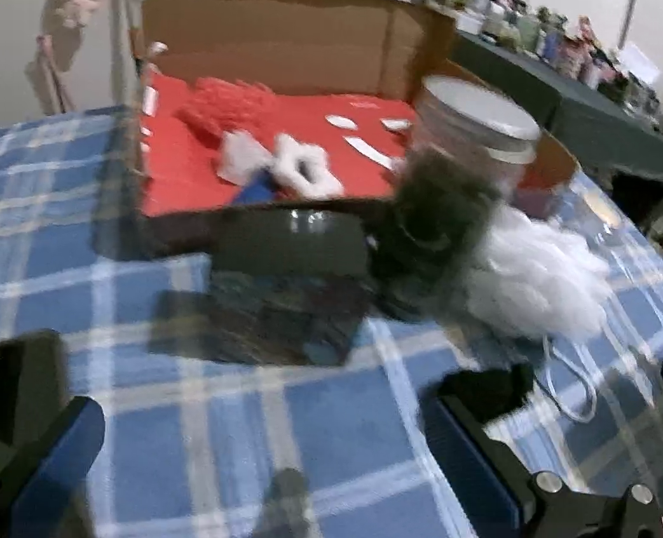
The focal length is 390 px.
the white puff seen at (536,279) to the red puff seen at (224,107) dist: 267 millimeters
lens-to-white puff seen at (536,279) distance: 190 millimeters
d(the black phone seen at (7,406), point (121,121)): 323 millimeters
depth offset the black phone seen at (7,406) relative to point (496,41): -973 millimeters
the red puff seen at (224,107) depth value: 300 millimeters
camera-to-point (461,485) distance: 83 millimeters
